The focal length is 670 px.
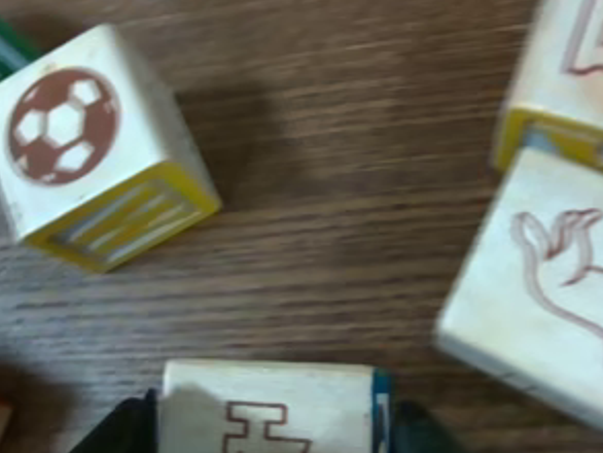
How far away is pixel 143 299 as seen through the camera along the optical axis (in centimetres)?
13.7

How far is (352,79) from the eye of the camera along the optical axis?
0.141m

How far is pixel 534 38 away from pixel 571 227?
0.102 ft

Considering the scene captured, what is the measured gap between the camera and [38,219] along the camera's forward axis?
0.110 metres

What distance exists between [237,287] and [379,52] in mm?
57

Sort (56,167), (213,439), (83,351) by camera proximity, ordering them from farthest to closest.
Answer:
1. (83,351)
2. (56,167)
3. (213,439)

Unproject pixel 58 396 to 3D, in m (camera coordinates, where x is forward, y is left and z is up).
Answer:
(0.135, 0.049, -0.034)

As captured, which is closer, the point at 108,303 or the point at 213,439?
the point at 213,439

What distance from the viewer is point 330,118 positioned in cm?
14.0

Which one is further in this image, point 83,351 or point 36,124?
point 83,351

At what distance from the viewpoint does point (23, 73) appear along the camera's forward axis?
0.391 ft

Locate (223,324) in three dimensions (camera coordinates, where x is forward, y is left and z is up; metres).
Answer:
(0.132, 0.016, -0.019)

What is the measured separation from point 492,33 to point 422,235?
4.5 centimetres

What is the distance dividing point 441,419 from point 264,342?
0.115 ft

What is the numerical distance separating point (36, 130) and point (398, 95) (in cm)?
7.1

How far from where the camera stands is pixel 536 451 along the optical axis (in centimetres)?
11.7

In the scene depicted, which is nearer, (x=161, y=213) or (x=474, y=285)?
(x=474, y=285)

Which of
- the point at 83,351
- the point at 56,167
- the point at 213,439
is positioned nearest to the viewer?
the point at 213,439

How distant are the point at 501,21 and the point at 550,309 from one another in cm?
6.9

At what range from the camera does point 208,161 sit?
14.1cm

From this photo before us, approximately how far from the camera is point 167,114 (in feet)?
0.411

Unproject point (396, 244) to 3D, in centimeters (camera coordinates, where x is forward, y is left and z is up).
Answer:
(12.9, -1.8, -0.3)

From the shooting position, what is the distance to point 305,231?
0.134m
